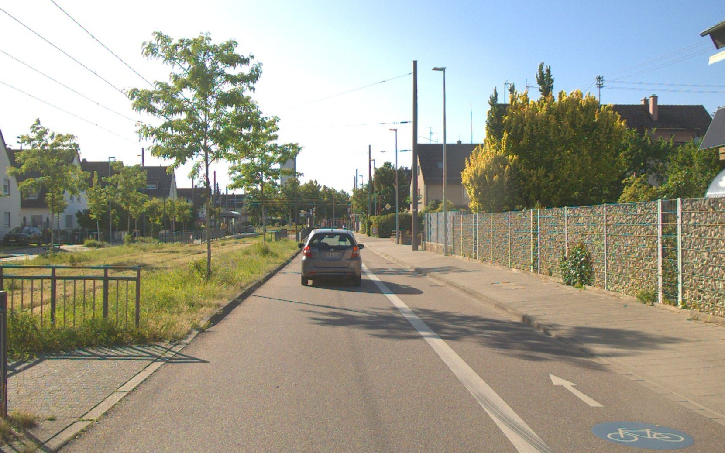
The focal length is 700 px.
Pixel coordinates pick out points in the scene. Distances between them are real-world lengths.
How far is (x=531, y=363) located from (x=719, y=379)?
203 cm

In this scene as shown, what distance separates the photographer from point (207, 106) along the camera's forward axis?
16822 millimetres

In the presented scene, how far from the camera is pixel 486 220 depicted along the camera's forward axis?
1068 inches

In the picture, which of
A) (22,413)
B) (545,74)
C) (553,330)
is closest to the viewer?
(22,413)

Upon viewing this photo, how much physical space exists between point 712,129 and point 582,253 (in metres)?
5.04

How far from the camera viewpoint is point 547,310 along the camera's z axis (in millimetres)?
13012

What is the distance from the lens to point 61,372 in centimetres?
771

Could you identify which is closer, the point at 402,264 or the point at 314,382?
the point at 314,382

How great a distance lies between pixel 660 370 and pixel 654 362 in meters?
0.56

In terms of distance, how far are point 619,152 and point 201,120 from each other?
2164cm

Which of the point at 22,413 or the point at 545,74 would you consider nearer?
the point at 22,413

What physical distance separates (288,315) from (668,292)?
686 cm

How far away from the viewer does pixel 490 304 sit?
15.2m

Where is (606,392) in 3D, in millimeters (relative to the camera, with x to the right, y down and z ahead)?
(2452, 1600, 7100)

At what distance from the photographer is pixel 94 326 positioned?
9456 mm

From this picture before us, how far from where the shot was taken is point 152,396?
22.1 feet

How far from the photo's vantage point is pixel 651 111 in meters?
60.3

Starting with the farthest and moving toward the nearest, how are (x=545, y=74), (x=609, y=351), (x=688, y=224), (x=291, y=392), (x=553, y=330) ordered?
(x=545, y=74)
(x=688, y=224)
(x=553, y=330)
(x=609, y=351)
(x=291, y=392)

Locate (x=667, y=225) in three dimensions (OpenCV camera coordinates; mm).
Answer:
(5515, -21, 12769)

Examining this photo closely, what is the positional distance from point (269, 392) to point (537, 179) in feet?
82.5

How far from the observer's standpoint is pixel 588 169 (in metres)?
31.4

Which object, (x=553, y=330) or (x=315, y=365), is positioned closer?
(x=315, y=365)

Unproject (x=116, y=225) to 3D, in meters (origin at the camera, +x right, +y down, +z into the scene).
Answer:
(-27.14, -0.11, 77.76)
